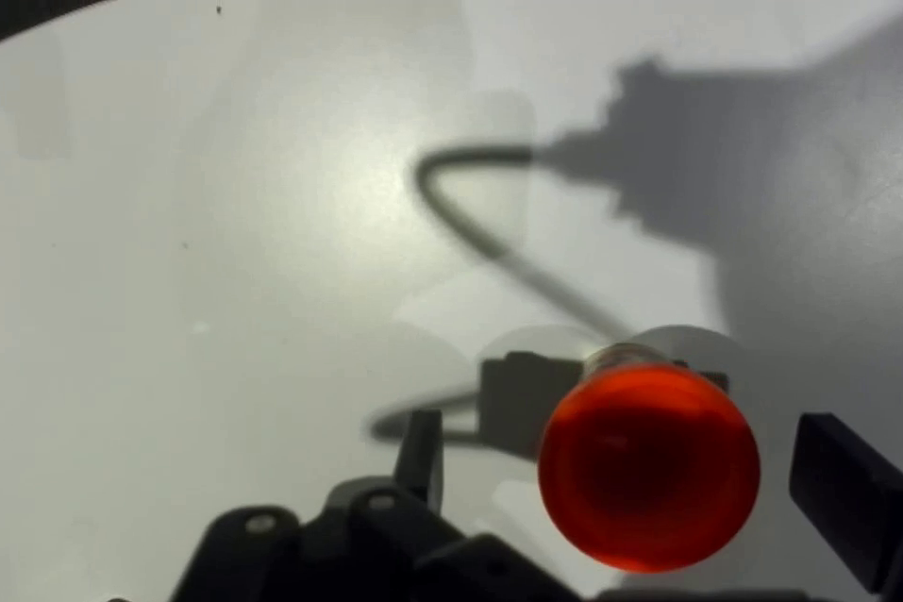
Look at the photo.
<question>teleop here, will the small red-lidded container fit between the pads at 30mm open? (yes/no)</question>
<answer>No.</answer>
